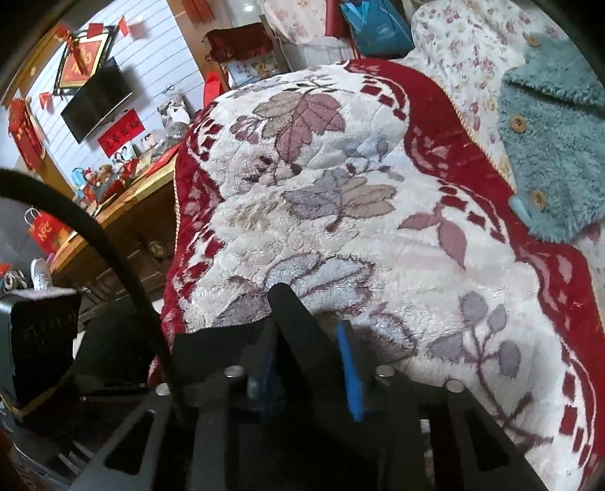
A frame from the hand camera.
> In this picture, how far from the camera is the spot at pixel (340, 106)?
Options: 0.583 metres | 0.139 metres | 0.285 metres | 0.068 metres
0.285 metres
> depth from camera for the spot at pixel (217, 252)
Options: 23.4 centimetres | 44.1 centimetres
23.4 centimetres
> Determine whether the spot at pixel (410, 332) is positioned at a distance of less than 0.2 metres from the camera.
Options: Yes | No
Yes
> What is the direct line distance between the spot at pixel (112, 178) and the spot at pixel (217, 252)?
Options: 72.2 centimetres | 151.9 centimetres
72.2 centimetres
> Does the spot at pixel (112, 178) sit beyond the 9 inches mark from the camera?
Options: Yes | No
Yes
